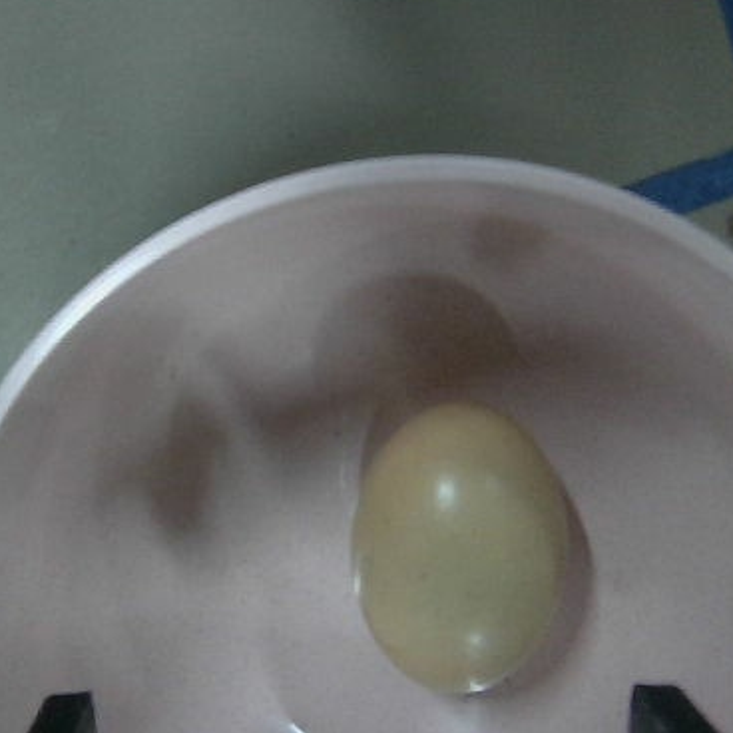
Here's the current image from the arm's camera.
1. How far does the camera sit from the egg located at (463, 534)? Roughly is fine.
7 inches
